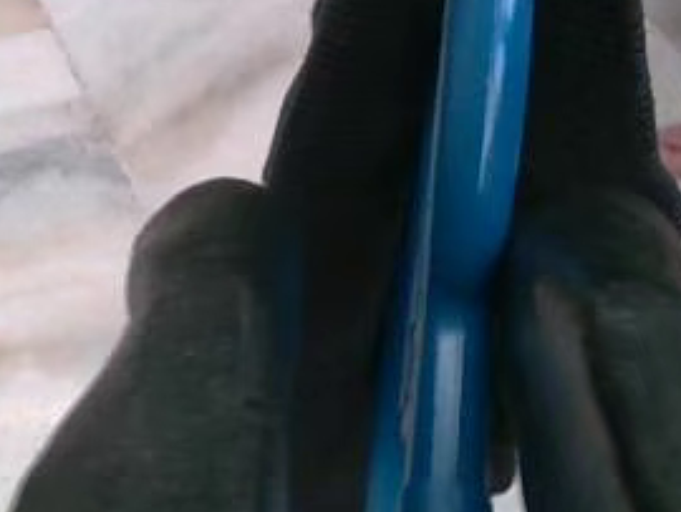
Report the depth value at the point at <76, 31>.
~109.5 cm

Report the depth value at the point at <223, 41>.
~110.4 cm

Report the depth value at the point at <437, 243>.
~9.1 cm

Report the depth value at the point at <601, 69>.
~10.6 cm

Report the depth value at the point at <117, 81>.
~106.2 cm

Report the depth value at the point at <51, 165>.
~100.3 cm

